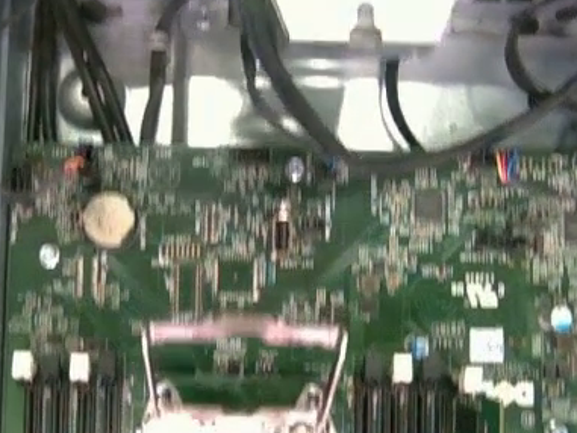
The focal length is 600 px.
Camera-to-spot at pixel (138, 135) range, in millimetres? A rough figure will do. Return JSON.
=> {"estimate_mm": 246}
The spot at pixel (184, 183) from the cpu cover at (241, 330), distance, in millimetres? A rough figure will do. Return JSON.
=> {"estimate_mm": 61}
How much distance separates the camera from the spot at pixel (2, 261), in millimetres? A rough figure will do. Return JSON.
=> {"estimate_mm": 218}
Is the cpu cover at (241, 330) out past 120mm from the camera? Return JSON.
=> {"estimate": true}
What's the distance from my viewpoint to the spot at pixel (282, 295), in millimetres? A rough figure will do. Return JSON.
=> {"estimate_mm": 231}
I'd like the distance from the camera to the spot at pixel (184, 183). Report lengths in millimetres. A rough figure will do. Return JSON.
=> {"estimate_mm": 232}
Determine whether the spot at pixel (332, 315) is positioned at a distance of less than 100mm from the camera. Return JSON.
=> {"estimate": false}
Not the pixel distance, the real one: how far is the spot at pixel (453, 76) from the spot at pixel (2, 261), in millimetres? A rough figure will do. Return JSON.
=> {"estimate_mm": 197}
